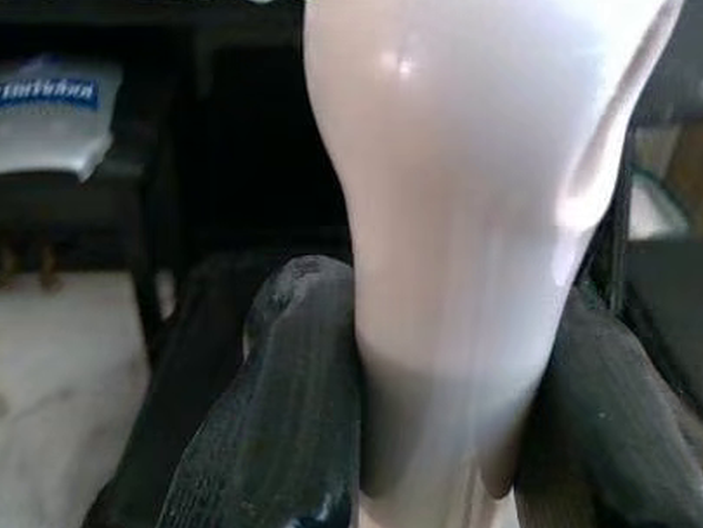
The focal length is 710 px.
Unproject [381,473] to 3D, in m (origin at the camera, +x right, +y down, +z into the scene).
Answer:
(0.004, 0.025, 0.084)

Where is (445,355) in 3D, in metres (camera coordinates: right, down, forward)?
(0.009, 0.009, 0.068)

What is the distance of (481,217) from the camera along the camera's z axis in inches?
2.32

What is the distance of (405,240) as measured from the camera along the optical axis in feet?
0.20

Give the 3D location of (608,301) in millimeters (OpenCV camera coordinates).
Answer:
(295, 43, 791)

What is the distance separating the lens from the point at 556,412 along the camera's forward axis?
2.73 inches

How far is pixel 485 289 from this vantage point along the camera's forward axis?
63mm

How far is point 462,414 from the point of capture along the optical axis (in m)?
0.07

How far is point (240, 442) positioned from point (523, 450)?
3.7 centimetres

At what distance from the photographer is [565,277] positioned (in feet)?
0.22

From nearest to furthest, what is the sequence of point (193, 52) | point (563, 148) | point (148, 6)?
point (563, 148), point (148, 6), point (193, 52)

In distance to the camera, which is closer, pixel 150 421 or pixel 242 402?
pixel 242 402

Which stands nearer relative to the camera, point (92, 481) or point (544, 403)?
point (544, 403)

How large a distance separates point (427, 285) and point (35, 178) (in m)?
0.85

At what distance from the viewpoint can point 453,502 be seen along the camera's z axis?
0.274 feet

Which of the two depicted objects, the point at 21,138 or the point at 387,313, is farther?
the point at 21,138

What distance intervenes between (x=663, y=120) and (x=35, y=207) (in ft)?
2.42

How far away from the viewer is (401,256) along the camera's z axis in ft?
0.21

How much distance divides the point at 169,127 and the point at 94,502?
496 mm

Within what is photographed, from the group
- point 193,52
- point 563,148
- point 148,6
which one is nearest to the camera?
point 563,148

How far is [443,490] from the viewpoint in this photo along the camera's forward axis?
0.268ft

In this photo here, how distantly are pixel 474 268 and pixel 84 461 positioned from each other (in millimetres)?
1066
